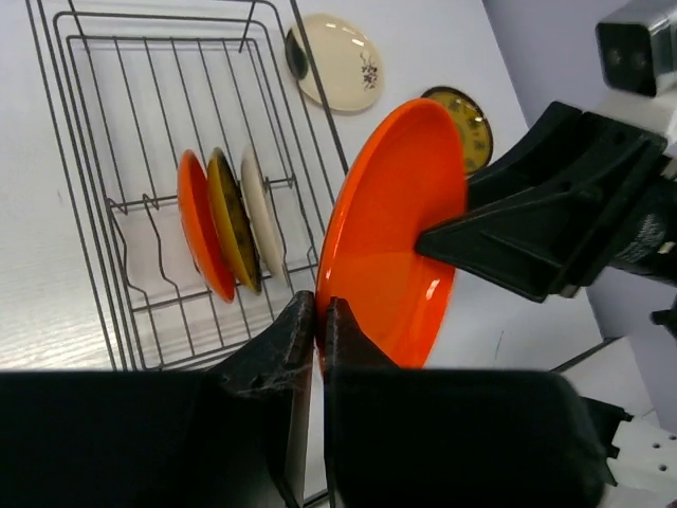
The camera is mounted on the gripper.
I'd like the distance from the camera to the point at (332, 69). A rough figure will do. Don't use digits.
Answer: fifty-nine centimetres
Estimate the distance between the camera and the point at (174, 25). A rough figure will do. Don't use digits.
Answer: fifty-one centimetres
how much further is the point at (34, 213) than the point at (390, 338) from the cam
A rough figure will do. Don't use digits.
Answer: eighteen centimetres
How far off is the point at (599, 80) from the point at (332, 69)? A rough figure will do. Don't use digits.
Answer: forty-four centimetres
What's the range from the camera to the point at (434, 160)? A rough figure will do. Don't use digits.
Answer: twenty-one centimetres
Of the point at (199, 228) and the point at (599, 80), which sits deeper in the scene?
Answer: the point at (599, 80)
